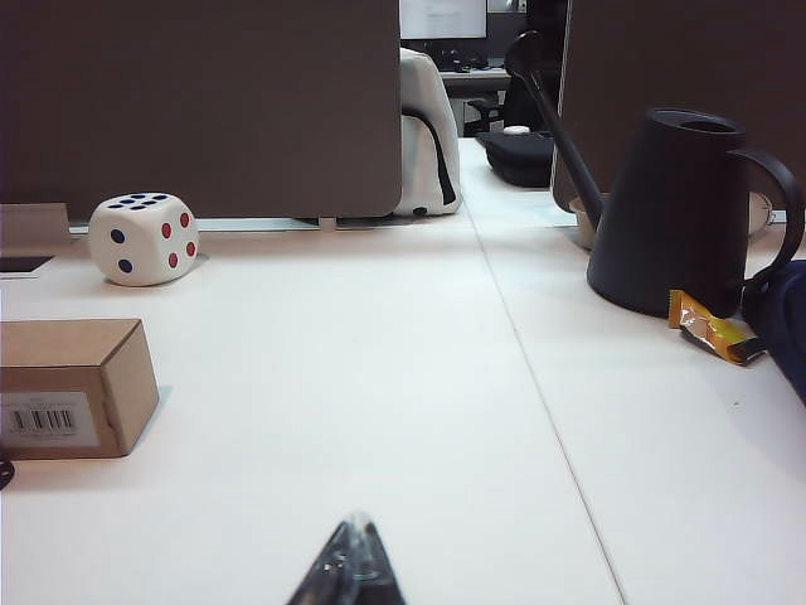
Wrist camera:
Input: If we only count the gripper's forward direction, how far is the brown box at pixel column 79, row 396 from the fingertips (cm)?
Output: 19.8 centimeters.
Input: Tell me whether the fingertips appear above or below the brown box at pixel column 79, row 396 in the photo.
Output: Below.
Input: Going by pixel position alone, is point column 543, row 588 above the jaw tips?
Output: No.
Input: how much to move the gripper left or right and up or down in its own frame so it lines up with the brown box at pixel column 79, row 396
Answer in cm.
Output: Left: 19.3 centimeters and down: 14.7 centimeters.
